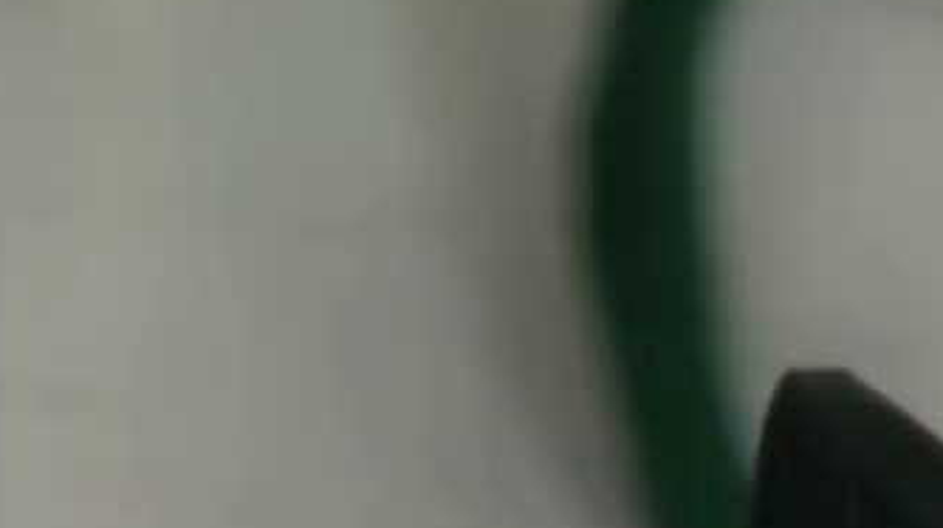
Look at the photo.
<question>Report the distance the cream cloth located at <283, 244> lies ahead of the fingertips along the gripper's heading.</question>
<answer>About 113 millimeters, forward only.</answer>
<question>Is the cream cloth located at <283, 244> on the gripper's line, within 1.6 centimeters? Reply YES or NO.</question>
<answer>NO</answer>
